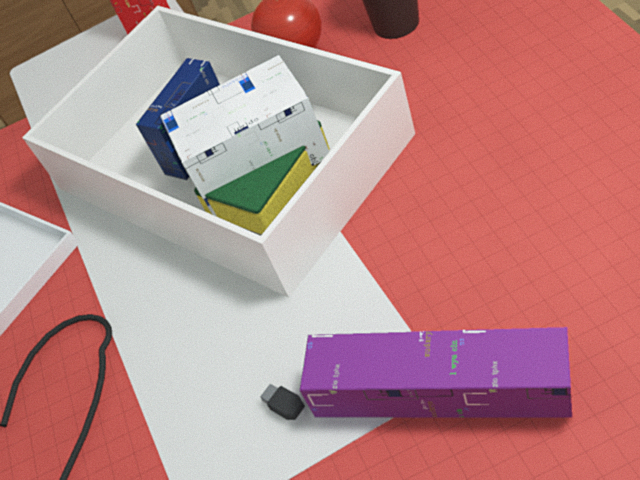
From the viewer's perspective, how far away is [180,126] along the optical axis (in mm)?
749

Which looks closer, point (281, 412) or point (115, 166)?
point (281, 412)

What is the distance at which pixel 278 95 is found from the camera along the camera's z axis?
737 millimetres

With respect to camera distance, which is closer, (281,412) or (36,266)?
(281,412)

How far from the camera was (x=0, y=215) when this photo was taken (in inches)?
33.87

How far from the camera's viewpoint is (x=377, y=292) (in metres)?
0.691

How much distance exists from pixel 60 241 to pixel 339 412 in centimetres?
33.0

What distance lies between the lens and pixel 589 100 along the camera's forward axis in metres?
0.761

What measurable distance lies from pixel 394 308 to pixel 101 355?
0.811ft

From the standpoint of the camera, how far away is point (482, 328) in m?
0.648

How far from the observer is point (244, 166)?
0.748 meters

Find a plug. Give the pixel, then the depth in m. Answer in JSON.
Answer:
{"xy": [282, 402], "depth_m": 0.638}

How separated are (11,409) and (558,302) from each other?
0.448 meters

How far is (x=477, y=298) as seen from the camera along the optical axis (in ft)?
2.183

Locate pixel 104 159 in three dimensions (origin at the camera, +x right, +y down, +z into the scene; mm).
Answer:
(-219, -82, 873)

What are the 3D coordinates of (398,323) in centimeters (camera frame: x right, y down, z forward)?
(6.1, 6.5, 66.8)

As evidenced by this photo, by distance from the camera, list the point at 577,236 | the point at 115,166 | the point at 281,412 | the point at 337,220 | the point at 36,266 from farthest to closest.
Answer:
1. the point at 115,166
2. the point at 36,266
3. the point at 337,220
4. the point at 577,236
5. the point at 281,412

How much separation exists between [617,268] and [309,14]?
398 mm
